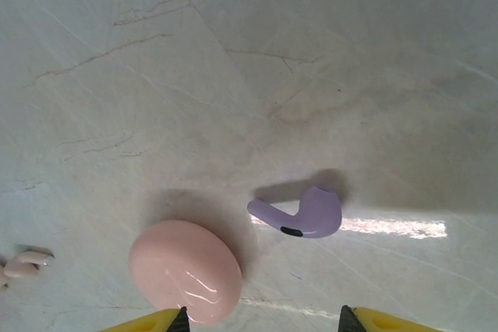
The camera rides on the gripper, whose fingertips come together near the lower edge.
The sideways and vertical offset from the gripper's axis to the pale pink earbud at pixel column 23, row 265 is 138 millimeters to the left and 49 millimeters down.
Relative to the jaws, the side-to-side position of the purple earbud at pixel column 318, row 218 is 18 millimeters to the right.
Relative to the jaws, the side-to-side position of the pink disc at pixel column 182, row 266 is 30 millimeters to the left.
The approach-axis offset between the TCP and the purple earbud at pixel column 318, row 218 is 29 millimeters.
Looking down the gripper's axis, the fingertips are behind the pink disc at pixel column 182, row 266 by 36 millimeters.
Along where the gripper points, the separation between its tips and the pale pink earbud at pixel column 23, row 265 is 89 millimeters.
